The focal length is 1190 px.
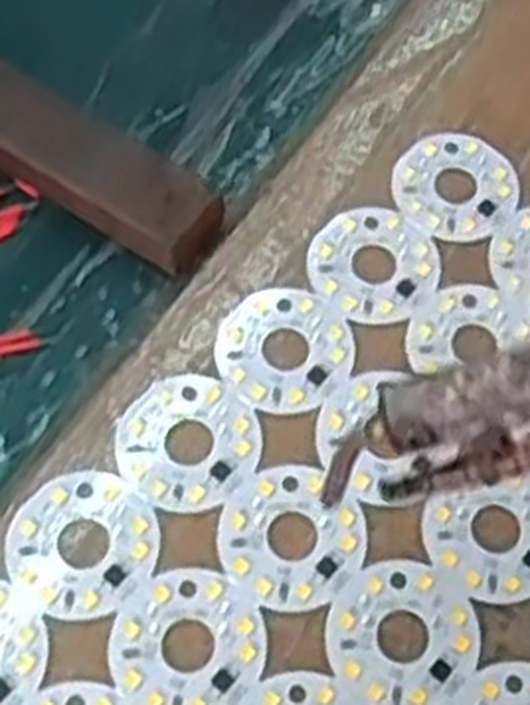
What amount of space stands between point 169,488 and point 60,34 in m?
0.135

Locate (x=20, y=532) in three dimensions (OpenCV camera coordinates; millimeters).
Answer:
(-51, 37, 254)

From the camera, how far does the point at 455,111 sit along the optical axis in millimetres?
301

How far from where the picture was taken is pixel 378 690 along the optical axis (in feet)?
0.788

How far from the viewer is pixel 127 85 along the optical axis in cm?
31.1

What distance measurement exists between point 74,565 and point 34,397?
4.2 centimetres

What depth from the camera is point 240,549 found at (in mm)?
252

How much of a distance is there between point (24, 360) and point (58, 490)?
0.115 ft

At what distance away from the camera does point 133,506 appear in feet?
0.842

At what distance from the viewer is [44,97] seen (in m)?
0.290

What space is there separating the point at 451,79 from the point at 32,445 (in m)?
0.140

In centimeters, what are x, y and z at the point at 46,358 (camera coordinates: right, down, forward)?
(-5.0, 0.1, 27.6)

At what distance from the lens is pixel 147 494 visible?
0.845 feet

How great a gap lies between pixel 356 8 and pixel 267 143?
52mm

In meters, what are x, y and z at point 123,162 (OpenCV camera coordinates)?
(-0.033, -0.044, 0.280)

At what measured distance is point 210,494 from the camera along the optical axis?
0.258 meters

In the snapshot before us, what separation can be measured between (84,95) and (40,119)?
29 millimetres

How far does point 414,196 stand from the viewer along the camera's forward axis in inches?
11.40
